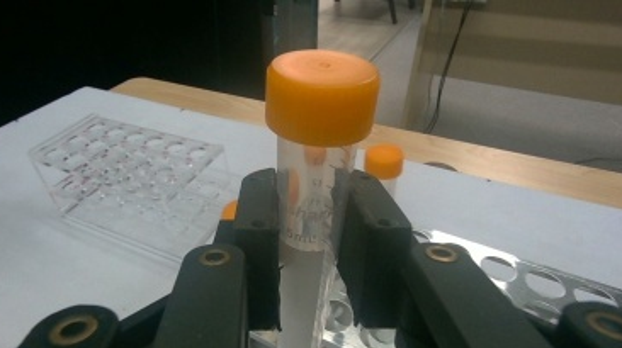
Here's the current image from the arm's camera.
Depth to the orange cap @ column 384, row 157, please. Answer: About 7.8 in.
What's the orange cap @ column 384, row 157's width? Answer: About 0.7 in.
